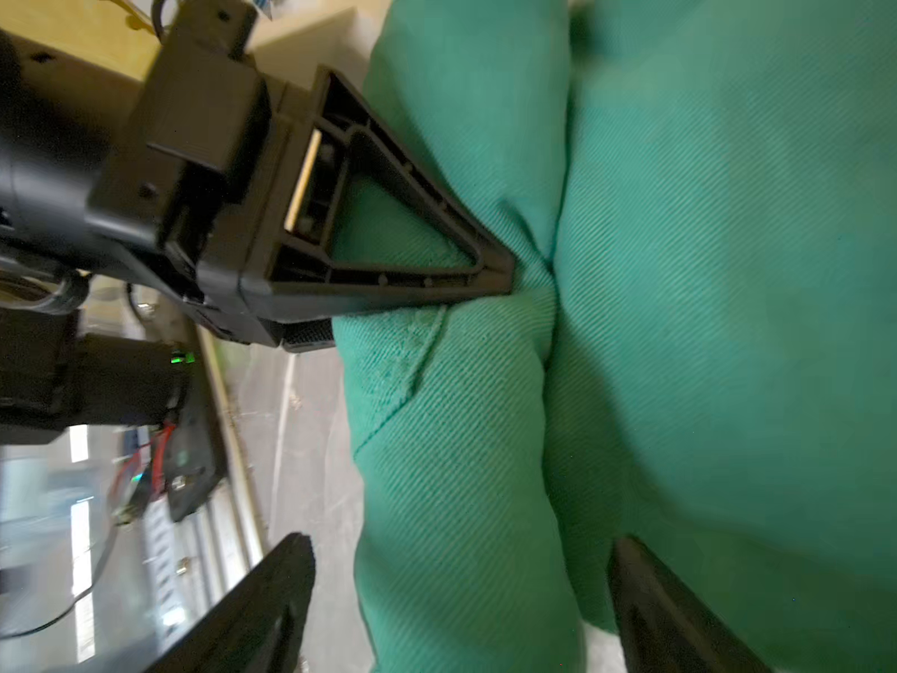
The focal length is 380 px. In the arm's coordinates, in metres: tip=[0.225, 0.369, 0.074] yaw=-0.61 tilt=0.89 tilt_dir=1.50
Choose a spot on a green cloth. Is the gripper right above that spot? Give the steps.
Green cloth: at (814, 279)
Going straight down, the gripper lands at: (542, 514)
Offset right in the picture ≈ 0.086 m
Offset up in the picture ≈ 0.062 m
Picture right, in the arm's axes = (cos(yaw), sin(yaw)) = (cos(-0.61), sin(-0.61)) = (0.820, -0.573)
Picture up, in the arm's axes = (-sin(yaw), cos(yaw)) = (0.573, 0.820)
Move = offset right × picture right + offset up × picture up = 0.086 × (0.820, -0.573) + 0.062 × (0.573, 0.820) = (0.106, 0.002) m
New position = tip + move = (0.225, 0.369) + (0.106, 0.002) = (0.331, 0.371) m
Length of the move = √(0.106² + 0.002²) = 0.106 m
Lined up (within 0.02 m)? 0.106 ≥ 0.02, so no
